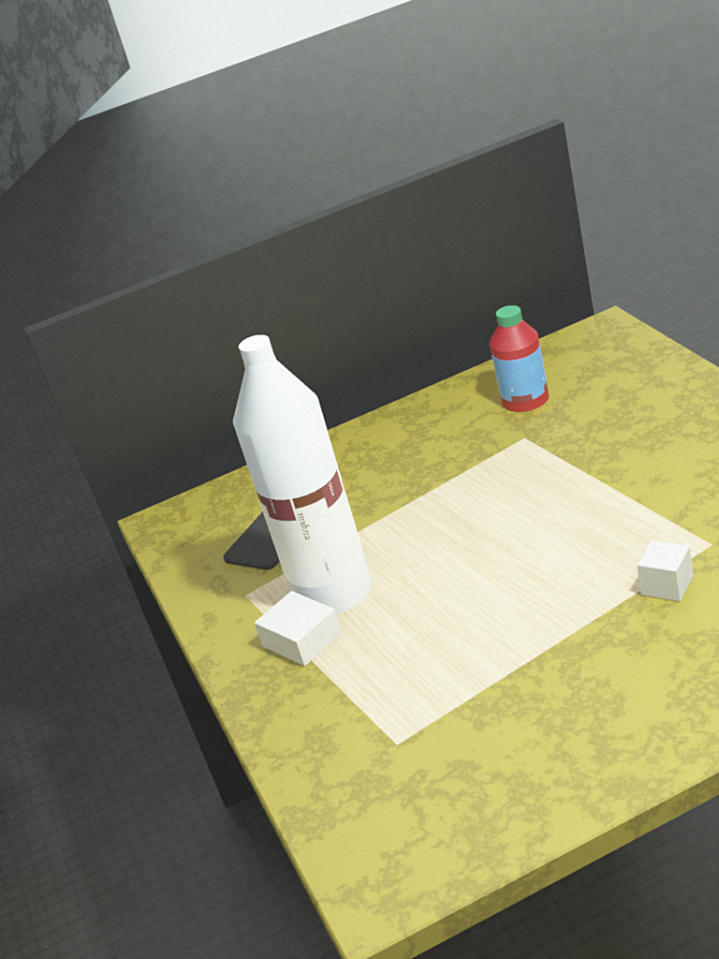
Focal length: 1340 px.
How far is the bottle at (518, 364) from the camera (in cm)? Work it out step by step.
Physical size ≈ 13.4 cm
Edge pixels: (507, 306), (528, 410)
Size in pixels = √((528 − 507)² + (410 − 306)²) = 106 px
Depth = focal length × physical size ÷ size in pixels = 1340 × 13.4 ÷ 106 = 169.4 cm
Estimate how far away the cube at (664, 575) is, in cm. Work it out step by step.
Physical size ≈ 5.4 cm
Edge pixels: (661, 598), (669, 543)
Size in pixels = √((669 − 661)² + (598 − 543)²) = 56 px
Depth = focal length × physical size ÷ size in pixels = 1340 × 5.4 ÷ 56 = 129.2 cm
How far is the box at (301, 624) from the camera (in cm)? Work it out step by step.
Physical size ≈ 7.0 cm
Edge pixels: (272, 650), (323, 605)
Size in pixels = √((323 − 272)² + (650 − 605)²) = 68 px
Depth = focal length × physical size ÷ size in pixels = 1340 × 7.0 ÷ 68 = 137.9 cm
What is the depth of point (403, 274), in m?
1.796
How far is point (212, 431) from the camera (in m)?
1.787
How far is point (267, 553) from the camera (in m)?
1.537
